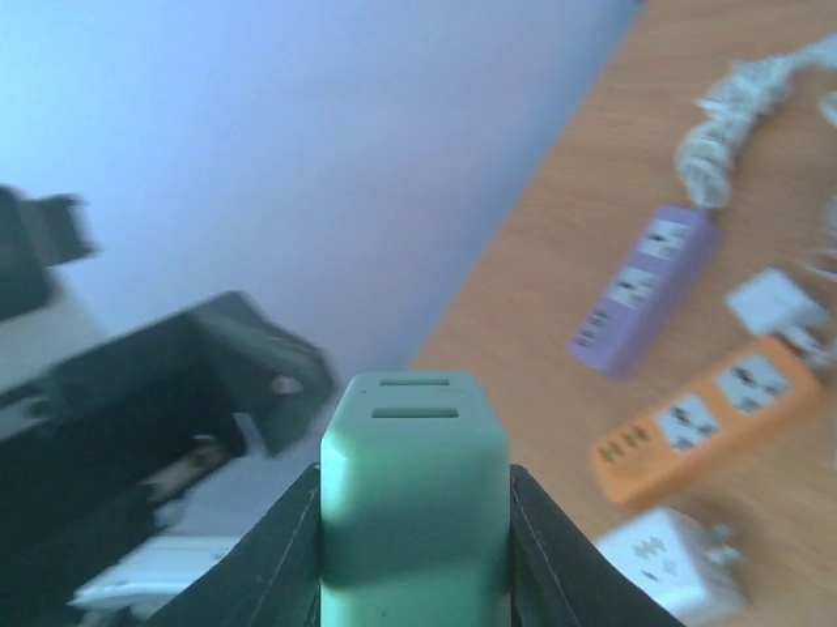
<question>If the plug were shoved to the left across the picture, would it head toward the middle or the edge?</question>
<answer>The middle.</answer>
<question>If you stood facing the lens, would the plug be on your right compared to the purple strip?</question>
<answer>No.</answer>
